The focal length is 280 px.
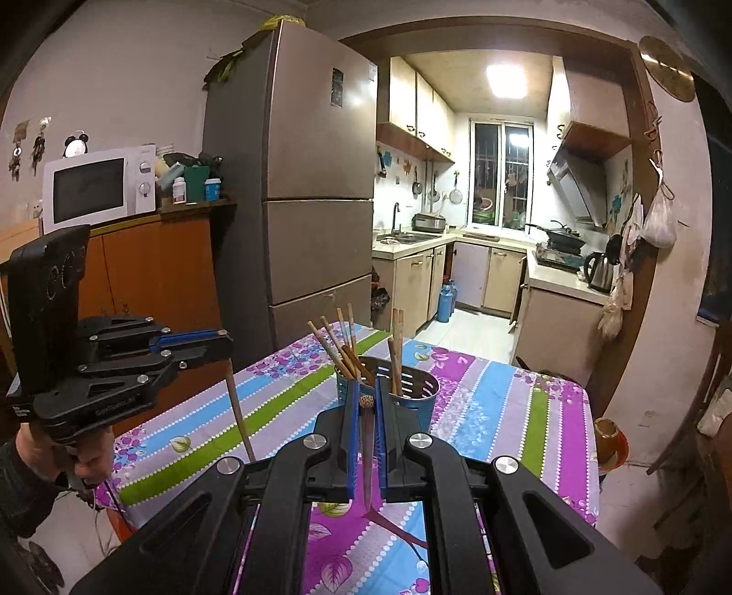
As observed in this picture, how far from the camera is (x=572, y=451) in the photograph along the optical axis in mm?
361

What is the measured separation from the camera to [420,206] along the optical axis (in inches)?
123.84

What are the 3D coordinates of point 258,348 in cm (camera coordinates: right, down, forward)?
(-41.4, 14.5, 104.0)

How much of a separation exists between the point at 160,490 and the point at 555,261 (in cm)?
217.6

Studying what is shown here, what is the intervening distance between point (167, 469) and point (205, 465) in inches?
2.84

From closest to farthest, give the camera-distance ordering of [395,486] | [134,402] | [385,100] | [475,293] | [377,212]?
[395,486], [134,402], [385,100], [377,212], [475,293]

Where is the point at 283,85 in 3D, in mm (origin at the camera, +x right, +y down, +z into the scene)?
(-256, -719, 652)

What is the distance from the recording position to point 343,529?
280 millimetres

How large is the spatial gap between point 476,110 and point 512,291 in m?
2.131

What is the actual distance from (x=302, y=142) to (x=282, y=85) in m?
0.219

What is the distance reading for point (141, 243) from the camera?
2.176 feet

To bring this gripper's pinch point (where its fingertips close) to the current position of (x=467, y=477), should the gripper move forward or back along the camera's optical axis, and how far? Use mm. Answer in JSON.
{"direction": "back", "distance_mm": 64}

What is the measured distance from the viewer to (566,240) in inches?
60.80

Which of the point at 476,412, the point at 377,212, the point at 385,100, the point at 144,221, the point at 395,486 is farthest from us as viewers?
the point at 377,212

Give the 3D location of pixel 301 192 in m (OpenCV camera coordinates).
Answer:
(-0.209, -0.399, 0.864)

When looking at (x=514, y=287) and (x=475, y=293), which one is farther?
(x=475, y=293)

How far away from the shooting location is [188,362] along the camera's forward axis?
0.489 ft

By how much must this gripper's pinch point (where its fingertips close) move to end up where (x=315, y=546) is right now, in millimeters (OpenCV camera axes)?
(-61, 251, 124)

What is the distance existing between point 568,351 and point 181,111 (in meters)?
2.297

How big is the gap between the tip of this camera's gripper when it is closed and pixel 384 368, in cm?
30.3

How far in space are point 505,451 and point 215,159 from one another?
131.0 centimetres

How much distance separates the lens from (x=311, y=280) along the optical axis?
1007mm

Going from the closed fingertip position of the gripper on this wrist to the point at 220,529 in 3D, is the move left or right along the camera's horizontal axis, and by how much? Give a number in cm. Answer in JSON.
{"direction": "left", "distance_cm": 3.4}

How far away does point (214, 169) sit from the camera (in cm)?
83.9

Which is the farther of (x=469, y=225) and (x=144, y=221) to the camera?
(x=469, y=225)

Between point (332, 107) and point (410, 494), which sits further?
point (332, 107)

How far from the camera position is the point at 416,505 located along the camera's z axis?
1.036 feet
